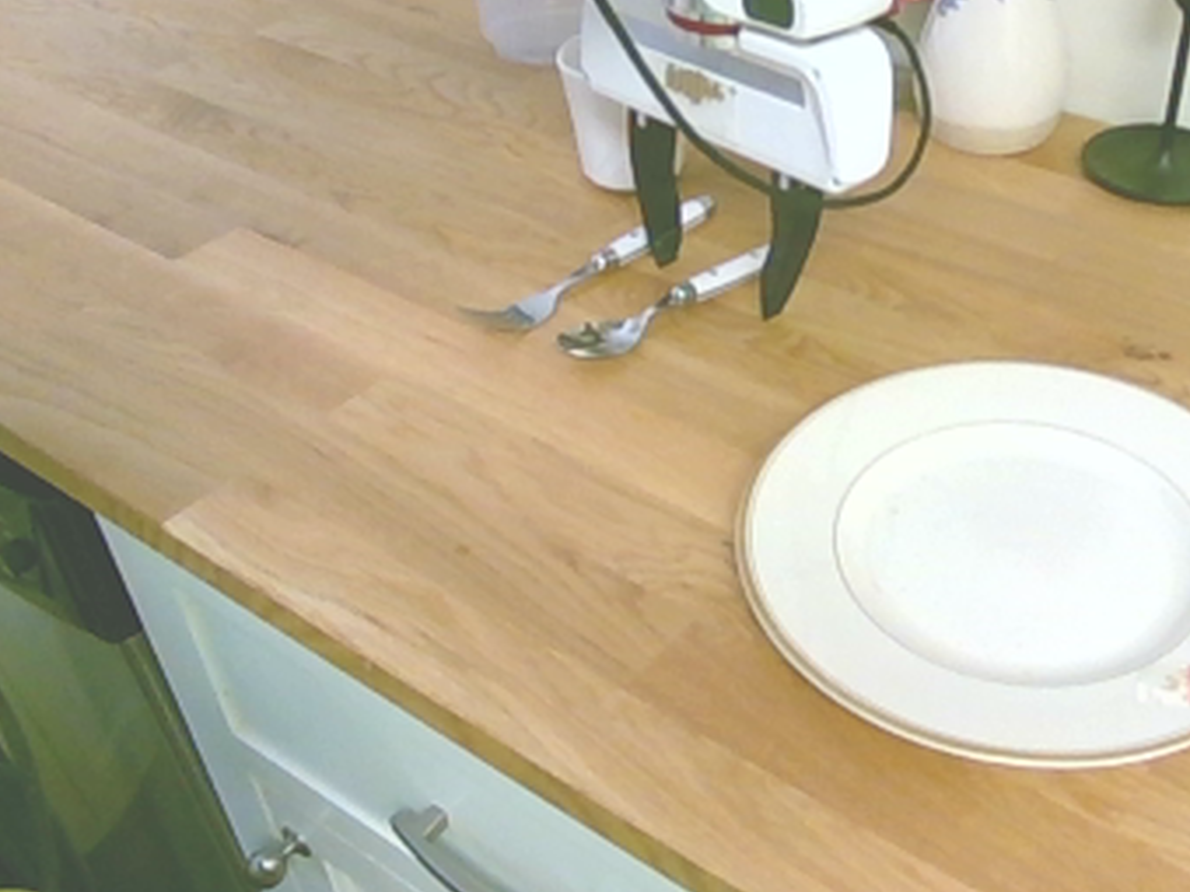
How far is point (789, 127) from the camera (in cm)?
68.8
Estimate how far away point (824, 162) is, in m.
0.680
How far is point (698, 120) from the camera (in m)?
0.731
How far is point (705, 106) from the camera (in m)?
0.723
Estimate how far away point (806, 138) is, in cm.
68.2
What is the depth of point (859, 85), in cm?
65.9
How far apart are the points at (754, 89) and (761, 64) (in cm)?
1.3
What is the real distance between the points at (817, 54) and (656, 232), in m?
0.196
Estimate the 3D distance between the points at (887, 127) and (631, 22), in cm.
15.9
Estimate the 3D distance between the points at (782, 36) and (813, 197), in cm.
10.0
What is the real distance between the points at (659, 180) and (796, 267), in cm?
9.8
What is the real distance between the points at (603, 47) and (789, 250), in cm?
15.5
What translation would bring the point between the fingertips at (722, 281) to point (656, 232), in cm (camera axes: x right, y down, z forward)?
-3.9, -2.9, 0.6
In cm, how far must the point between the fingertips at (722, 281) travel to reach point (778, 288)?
5.6
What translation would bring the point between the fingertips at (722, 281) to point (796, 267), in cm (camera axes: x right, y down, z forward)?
4.3, -0.4, -4.4
